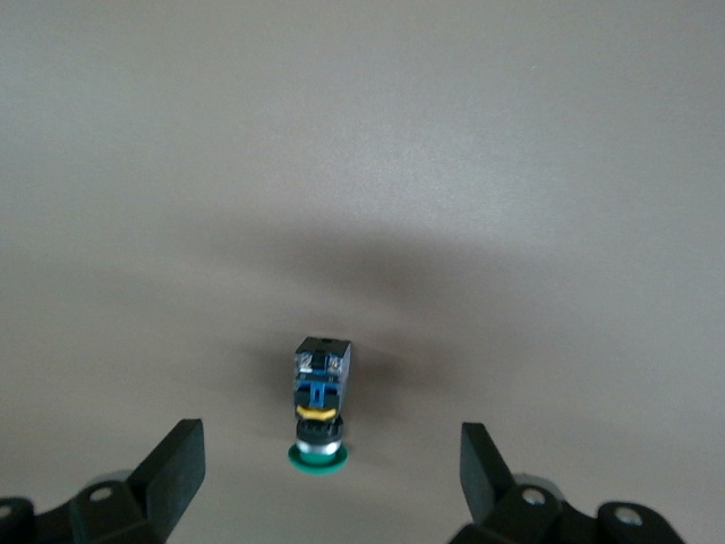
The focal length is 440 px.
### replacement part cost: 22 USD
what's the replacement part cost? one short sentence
The replacement part costs 22 USD.

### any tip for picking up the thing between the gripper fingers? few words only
Grip the body sides gently

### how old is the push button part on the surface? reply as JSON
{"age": null, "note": "can't tell from the photo"}

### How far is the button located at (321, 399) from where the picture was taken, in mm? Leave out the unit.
255

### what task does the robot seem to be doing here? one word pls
Grasping

